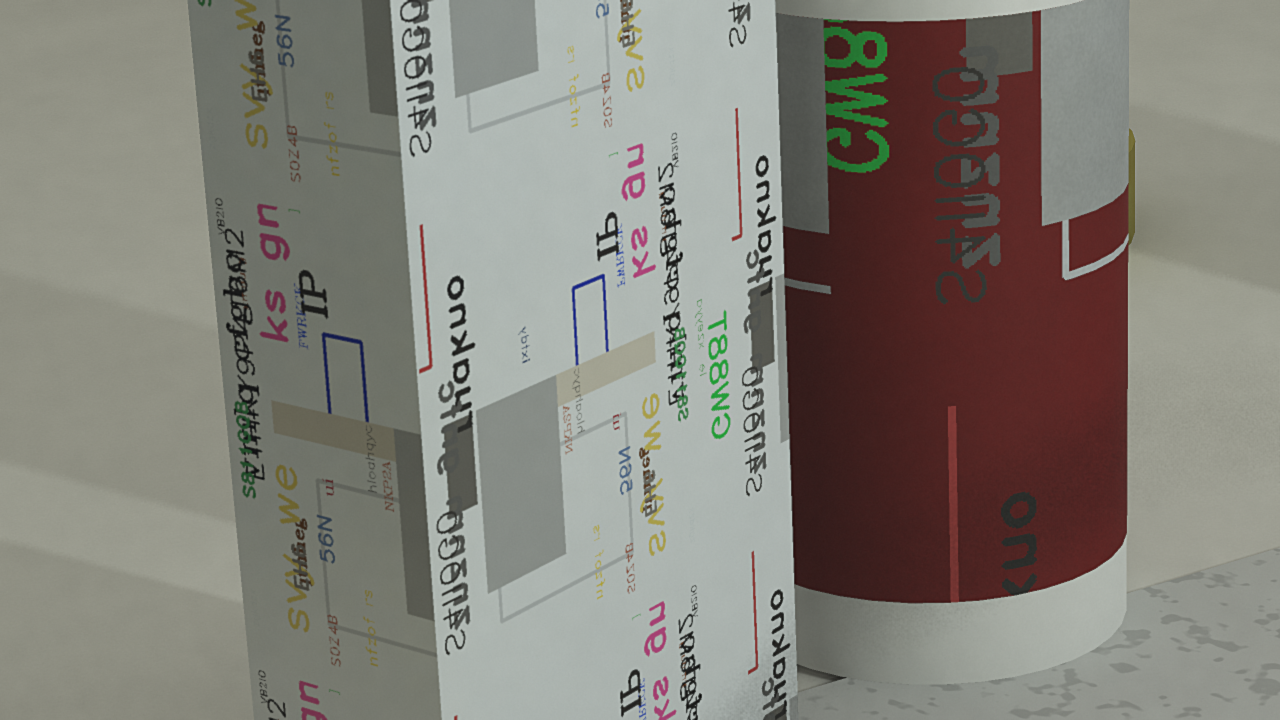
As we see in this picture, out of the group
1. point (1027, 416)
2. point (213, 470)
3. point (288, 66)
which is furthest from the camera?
point (213, 470)

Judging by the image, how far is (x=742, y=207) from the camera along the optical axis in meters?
0.474

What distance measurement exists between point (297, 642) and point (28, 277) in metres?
0.366

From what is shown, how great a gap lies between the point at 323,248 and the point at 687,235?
6.4 cm

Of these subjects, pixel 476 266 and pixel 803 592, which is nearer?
pixel 476 266

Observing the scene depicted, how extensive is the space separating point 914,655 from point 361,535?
0.130m

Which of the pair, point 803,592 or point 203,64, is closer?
point 203,64

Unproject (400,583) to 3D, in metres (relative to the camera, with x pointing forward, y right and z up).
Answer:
(0.433, -0.033, -0.031)

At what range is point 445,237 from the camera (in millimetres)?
420

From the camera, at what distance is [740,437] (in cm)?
48.4

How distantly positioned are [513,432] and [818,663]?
4.69 inches

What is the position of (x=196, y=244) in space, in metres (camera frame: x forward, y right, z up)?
(0.817, -0.116, 0.030)

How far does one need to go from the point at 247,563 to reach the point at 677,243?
79mm

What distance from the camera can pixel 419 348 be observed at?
0.419 m

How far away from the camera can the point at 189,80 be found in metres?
0.999

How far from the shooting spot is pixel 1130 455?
2.088 ft

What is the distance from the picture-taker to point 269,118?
42.4 cm

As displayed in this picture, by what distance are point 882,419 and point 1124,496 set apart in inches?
2.17

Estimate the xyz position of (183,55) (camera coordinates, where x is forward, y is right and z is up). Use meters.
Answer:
(1.035, -0.151, 0.101)

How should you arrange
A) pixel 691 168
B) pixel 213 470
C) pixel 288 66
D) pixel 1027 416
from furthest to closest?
pixel 213 470 → pixel 1027 416 → pixel 691 168 → pixel 288 66

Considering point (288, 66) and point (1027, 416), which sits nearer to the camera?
point (288, 66)

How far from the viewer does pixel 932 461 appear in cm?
51.9

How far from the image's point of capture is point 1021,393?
0.518 meters
